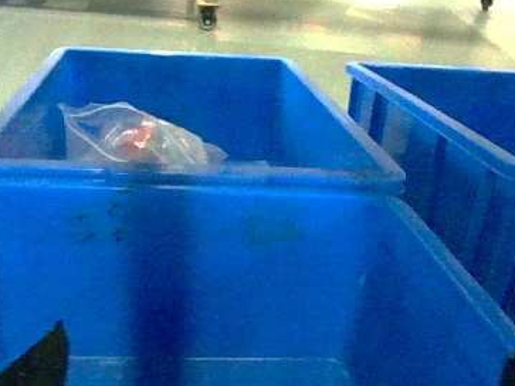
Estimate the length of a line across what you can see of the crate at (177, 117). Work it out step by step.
Physical size ≈ 34.5 cm
Opposite edges: (2, 111), (356, 125)
Size in the image = √((356 - 2)² + (125 - 111)²) = 354 px
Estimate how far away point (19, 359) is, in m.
0.094
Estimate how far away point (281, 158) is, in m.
0.800
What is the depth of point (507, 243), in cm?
49.3
